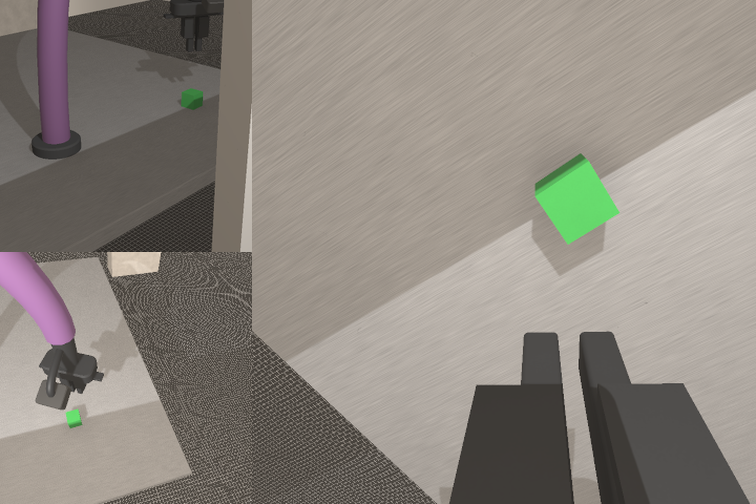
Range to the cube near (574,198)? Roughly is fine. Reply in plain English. The distance from the camera to the cube near (574,198) is 7 inches.
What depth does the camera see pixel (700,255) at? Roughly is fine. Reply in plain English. The camera's distance to pixel (700,255) comes out to 9 inches.
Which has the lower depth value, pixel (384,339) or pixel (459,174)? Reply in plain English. Measured from the camera, the closer of pixel (384,339) and pixel (459,174) is pixel (459,174).
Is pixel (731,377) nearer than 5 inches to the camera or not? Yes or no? No
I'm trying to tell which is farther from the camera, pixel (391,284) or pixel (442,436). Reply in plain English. Looking at pixel (391,284) and pixel (442,436), the one further back is pixel (442,436).
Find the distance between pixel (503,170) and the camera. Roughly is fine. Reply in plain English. Pixel (503,170) has a depth from the camera of 9 inches.
